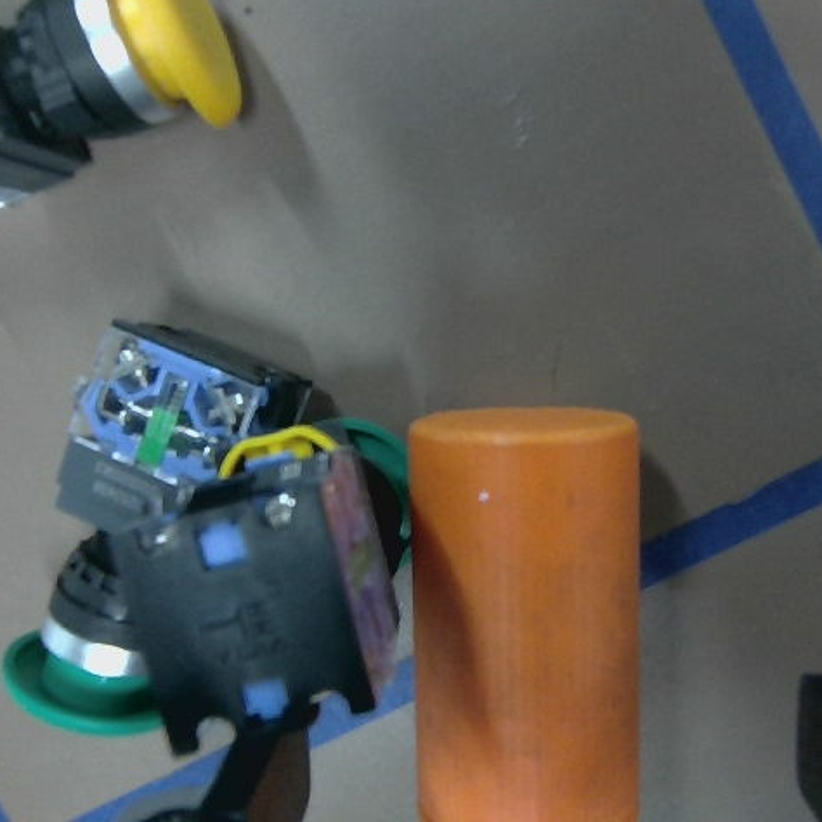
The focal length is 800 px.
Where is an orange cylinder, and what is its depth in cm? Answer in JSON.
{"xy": [526, 493], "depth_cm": 13.9}
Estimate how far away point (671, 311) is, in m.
0.178
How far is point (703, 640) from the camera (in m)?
0.185
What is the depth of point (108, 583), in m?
0.154
